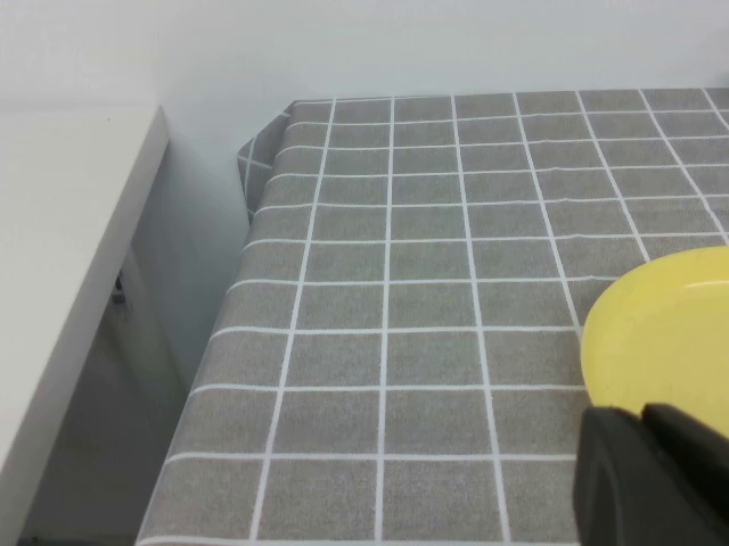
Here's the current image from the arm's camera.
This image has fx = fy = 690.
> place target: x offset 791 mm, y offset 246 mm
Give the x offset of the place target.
791 mm
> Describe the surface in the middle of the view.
a table covered with grey checked cloth
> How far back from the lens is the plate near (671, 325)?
Somewhere near 0.348 meters.
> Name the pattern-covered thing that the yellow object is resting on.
a grey cloth with a white grid
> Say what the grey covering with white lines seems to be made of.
fabric
